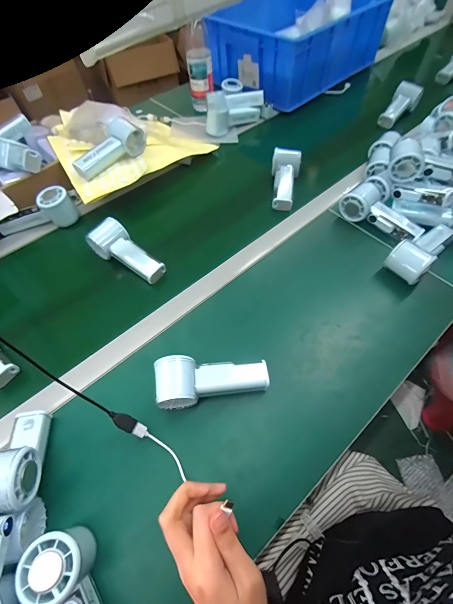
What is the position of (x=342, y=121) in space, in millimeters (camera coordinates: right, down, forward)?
(510, -794, 1340)

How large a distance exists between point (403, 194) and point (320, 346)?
35.8 centimetres

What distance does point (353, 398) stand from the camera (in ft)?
1.41

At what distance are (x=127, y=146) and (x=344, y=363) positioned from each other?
1.954 ft

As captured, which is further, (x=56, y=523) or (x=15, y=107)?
(x=15, y=107)

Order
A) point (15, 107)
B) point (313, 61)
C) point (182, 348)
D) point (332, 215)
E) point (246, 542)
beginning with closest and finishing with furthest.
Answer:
point (246, 542)
point (182, 348)
point (332, 215)
point (313, 61)
point (15, 107)

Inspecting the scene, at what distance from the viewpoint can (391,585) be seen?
324 mm

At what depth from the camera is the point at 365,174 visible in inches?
26.16

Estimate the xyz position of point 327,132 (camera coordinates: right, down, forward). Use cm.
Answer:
(46.8, -78.7, 141.8)

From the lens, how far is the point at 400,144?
23.80 inches

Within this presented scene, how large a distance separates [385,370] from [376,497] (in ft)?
0.70

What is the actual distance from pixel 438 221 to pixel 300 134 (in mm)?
1135

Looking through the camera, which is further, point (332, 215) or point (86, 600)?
point (332, 215)

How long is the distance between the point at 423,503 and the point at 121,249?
2.075 feet

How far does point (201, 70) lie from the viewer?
814 mm

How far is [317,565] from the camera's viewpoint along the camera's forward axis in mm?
407

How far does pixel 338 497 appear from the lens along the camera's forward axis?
0.49 metres

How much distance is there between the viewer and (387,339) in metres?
0.47

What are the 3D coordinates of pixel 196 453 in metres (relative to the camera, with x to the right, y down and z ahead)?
(-0.038, 0.193, 0.388)

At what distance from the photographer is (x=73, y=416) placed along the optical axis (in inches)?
16.59

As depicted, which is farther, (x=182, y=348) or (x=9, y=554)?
(x=182, y=348)

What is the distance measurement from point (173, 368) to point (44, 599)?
242 mm

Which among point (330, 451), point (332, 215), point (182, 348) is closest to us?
point (330, 451)
